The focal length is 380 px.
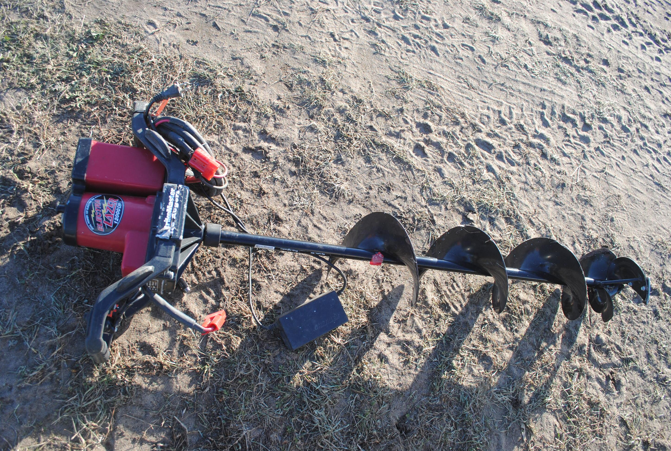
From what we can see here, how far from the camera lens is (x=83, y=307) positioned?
8.71ft

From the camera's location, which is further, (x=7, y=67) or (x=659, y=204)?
(x=659, y=204)

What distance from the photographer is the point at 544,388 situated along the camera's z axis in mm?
3137

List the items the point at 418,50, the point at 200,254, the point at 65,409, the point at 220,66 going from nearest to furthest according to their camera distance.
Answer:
the point at 65,409
the point at 200,254
the point at 220,66
the point at 418,50

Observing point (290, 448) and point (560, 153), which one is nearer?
point (290, 448)

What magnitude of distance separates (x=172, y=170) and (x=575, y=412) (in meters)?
3.59

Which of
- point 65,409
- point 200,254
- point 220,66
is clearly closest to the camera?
point 65,409

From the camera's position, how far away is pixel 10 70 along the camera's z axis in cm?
323

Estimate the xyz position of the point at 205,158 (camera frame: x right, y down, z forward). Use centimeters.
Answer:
(-83, -43, 246)

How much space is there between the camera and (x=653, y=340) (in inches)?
139

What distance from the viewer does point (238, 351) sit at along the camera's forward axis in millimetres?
2764

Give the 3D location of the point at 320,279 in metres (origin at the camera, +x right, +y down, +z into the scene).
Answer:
(-0.13, 0.44, 3.13)

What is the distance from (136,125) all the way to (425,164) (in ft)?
8.35

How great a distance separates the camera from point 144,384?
256cm

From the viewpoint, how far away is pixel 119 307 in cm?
236

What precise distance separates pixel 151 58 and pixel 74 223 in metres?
1.98

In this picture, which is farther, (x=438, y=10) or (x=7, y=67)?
(x=438, y=10)

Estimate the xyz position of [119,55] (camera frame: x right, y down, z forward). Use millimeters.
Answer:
(-1973, -1549, 3510)

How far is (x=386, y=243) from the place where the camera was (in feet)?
9.24

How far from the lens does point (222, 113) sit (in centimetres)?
352

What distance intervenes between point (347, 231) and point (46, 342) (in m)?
2.28

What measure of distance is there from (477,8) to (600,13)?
215 cm

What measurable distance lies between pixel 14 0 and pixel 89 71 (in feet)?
3.43
